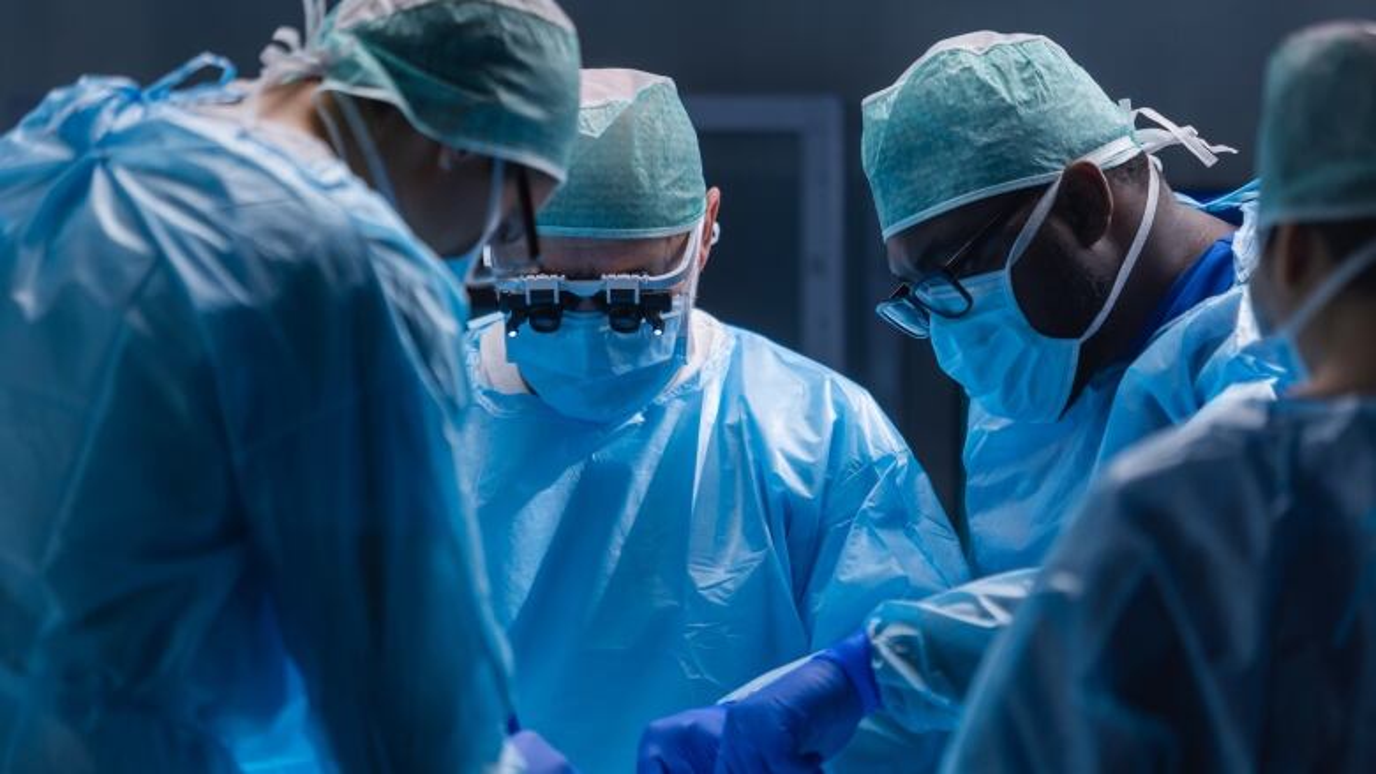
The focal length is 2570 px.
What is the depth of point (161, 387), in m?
1.39
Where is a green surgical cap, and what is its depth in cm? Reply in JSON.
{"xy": [981, 124], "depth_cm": 186.2}
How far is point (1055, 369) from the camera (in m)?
1.88
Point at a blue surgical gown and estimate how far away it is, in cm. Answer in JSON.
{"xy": [1059, 483], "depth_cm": 189.9}
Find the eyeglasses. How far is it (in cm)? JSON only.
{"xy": [935, 290], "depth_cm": 188.5}
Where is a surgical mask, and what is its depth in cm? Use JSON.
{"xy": [1006, 330], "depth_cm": 188.2}
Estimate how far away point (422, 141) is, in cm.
151.6
